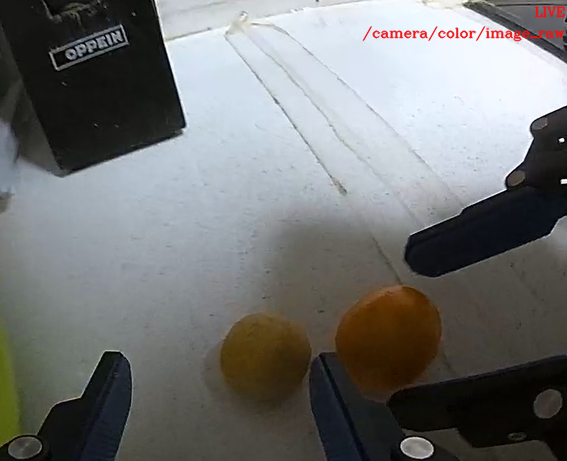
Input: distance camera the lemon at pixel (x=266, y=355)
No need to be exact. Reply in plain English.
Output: About 5 inches from the camera.
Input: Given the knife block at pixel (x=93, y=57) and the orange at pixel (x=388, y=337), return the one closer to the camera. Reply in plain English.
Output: That would be the orange.
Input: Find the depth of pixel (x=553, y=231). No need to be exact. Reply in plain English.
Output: That's 7 inches.
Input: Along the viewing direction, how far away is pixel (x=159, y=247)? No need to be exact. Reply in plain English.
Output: 8 inches, roughly.
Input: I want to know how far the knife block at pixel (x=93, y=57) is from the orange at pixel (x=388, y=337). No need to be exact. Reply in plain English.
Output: Approximately 8 inches.
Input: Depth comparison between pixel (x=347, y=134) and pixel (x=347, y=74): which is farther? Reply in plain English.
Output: Pixel (x=347, y=74) sits farther back.
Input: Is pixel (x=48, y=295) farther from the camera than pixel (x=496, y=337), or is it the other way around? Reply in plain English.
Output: It's pixel (x=48, y=295).
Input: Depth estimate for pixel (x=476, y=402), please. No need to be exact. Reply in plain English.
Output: About 4 inches from the camera.
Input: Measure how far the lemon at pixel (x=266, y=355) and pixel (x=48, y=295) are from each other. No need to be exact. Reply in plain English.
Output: Roughly 4 inches in a straight line.
